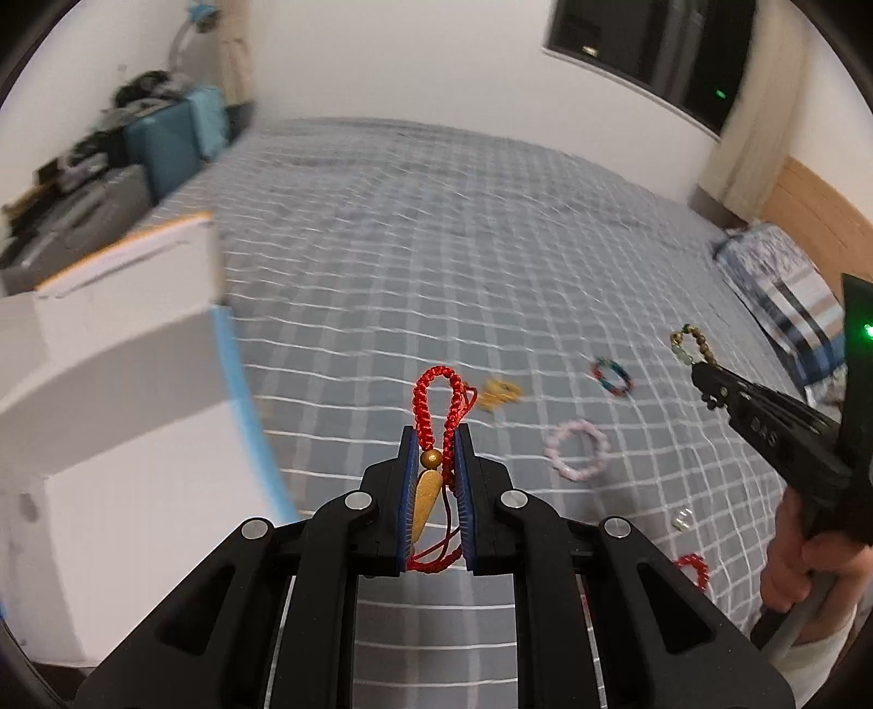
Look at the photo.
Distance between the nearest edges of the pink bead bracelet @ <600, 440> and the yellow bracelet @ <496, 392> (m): 0.055
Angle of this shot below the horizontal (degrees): 47
